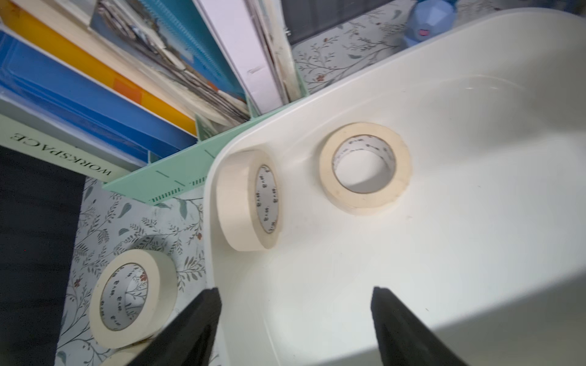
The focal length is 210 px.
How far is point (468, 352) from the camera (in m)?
0.21
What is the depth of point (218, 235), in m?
0.24
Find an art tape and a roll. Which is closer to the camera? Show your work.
Art tape: pixel (247, 187), depth ~ 21.1 cm
Roll: pixel (135, 290), depth ~ 32.7 cm
Compare the depths: 21.1 < 32.7
Closer to the camera: art tape
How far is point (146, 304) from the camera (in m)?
0.28
